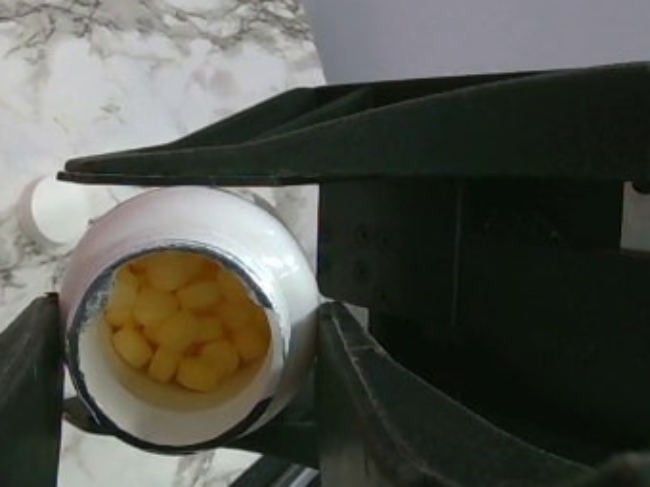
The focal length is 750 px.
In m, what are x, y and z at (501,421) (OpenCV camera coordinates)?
(0.040, 0.040, 0.178)

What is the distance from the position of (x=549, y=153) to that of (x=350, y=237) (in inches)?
2.89

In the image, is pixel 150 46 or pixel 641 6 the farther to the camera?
pixel 641 6

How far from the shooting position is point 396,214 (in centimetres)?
19.7

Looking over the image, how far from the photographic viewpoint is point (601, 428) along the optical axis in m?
0.163

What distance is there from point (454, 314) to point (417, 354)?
0.66 inches

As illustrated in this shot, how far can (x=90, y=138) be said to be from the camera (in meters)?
0.434

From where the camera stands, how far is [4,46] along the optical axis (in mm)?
392

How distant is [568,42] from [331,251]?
0.448 metres

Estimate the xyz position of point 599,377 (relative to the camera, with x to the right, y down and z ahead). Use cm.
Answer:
(5.6, 2.7, 16.2)

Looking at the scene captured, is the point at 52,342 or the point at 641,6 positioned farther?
the point at 641,6

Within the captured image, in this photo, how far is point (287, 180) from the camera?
16.2 centimetres

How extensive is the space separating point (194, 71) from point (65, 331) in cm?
41.4

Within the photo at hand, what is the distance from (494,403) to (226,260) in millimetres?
82

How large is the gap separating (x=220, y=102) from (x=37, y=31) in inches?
6.15

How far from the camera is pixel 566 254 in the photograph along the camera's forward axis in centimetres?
16.5

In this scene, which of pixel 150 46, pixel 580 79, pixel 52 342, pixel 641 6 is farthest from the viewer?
pixel 641 6

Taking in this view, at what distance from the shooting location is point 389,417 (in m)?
0.090

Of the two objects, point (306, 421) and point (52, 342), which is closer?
point (52, 342)

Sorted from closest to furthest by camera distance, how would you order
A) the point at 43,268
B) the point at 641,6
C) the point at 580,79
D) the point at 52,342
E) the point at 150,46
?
the point at 52,342, the point at 580,79, the point at 43,268, the point at 150,46, the point at 641,6

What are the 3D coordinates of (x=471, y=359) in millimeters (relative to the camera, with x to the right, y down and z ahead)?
(34, 28, 184)

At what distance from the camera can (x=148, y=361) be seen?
0.469 ft

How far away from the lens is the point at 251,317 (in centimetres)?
14.2
